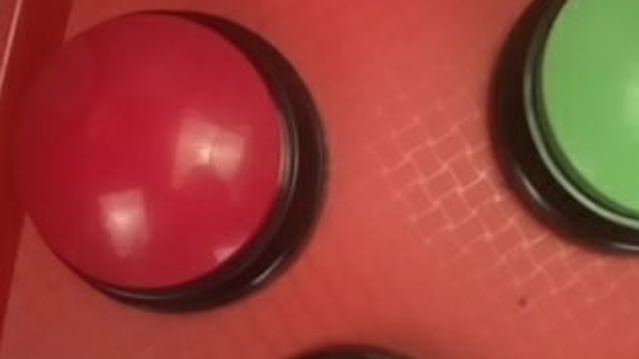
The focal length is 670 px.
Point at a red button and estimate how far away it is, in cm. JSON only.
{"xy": [152, 126], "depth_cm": 16.2}
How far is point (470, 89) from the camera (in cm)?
19.9
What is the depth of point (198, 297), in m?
0.18
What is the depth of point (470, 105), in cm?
19.9
